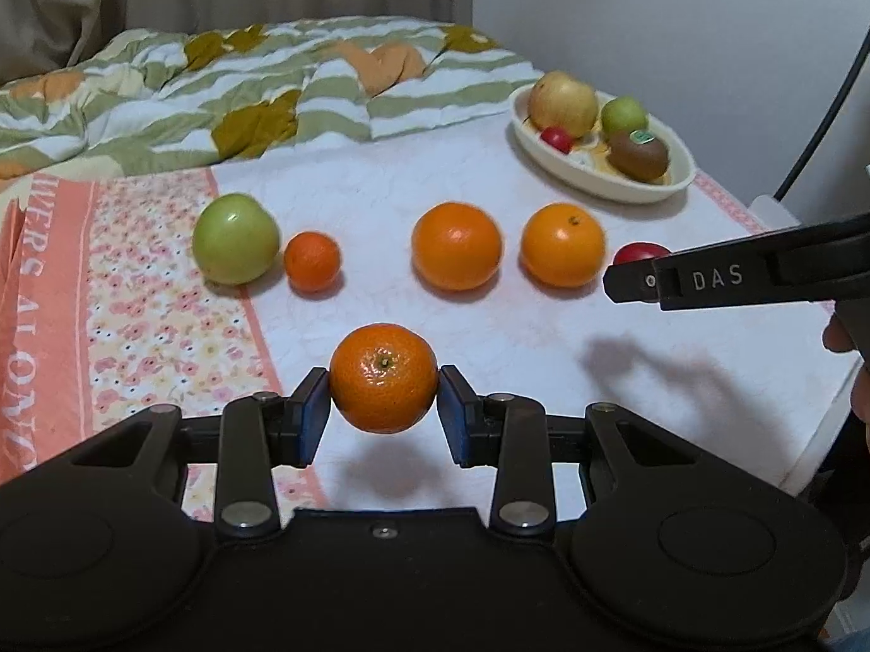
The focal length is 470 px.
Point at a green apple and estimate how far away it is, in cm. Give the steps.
Location: (235, 240)
Endpoints: (202, 271), (266, 211)
Apparent span = sqrt((266 - 202)^2 + (271 - 211)^2) = 88 px
Physical span: about 5.2 cm
Depth = focal length * physical span / apparent span = 470 * 5.2 / 88 = 27.8 cm
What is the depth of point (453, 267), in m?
0.274
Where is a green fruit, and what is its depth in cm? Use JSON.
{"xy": [624, 112], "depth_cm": 41.4}
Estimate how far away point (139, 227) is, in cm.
31.9
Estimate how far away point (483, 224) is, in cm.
28.2
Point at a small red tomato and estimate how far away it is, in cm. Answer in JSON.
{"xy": [554, 135], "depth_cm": 39.6}
